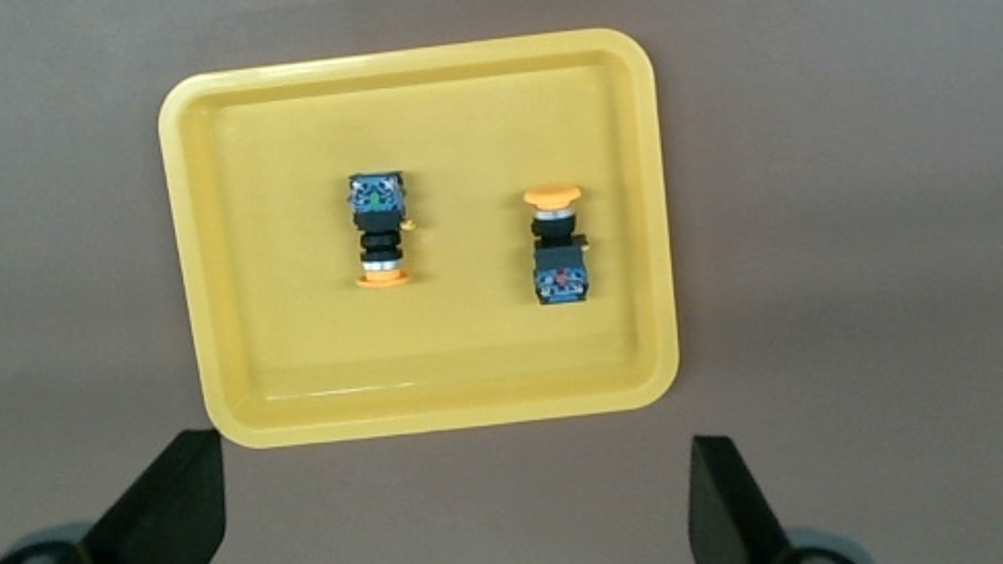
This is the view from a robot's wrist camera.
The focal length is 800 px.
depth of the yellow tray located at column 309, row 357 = 58.4 centimeters
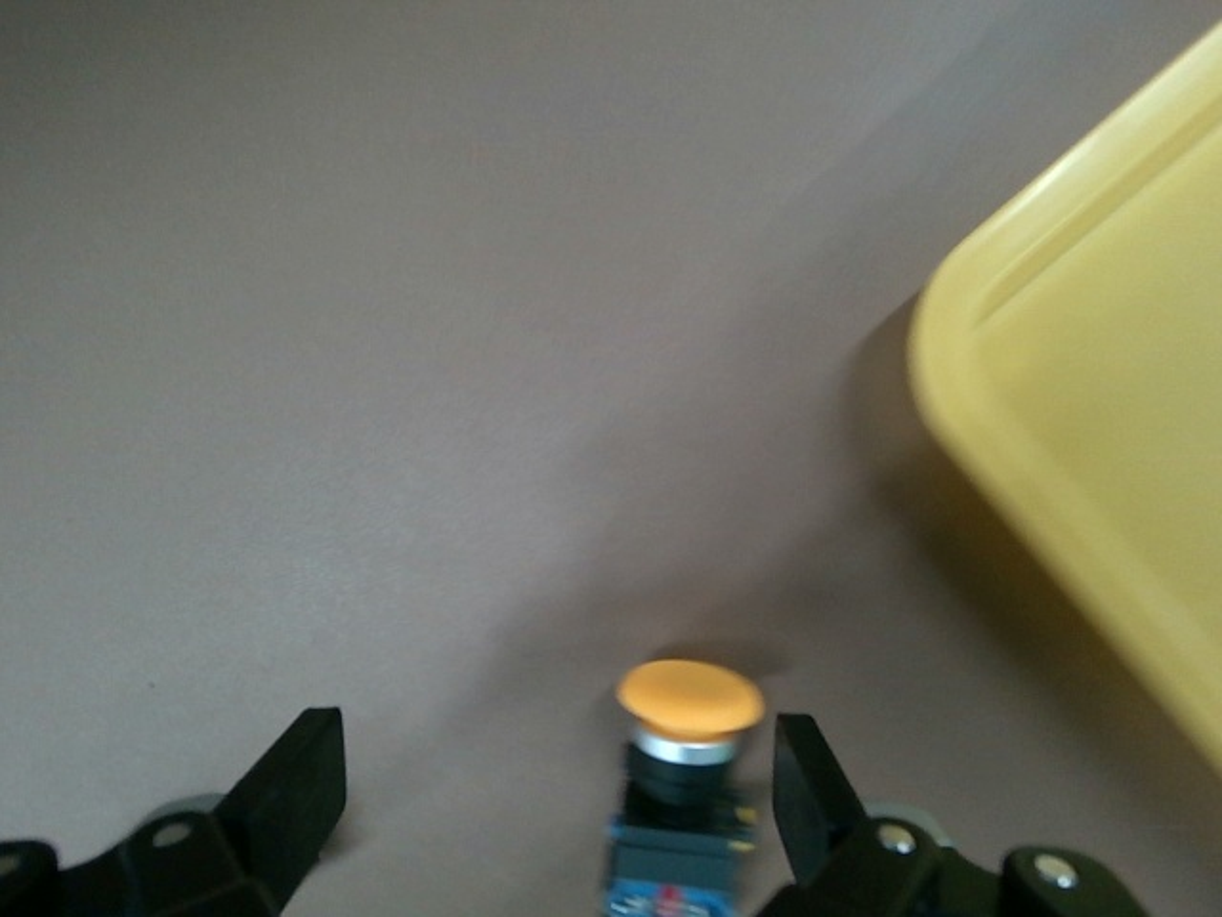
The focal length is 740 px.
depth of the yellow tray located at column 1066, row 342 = 21.7 centimeters
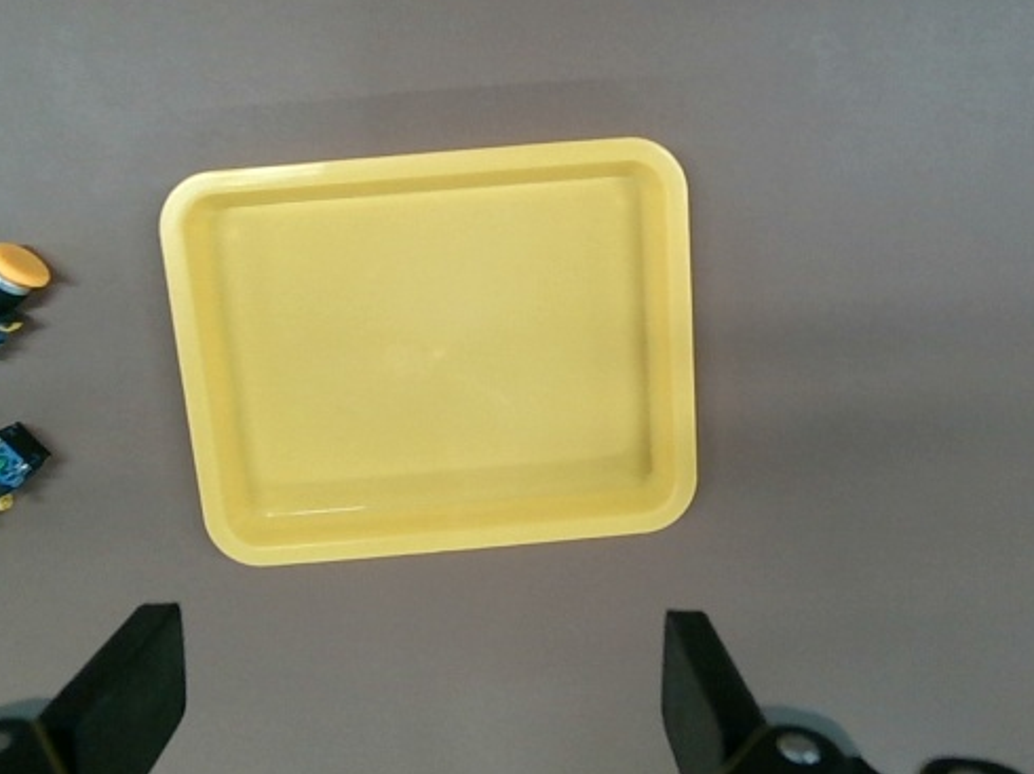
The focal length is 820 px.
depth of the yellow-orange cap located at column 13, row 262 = 52.0 centimeters
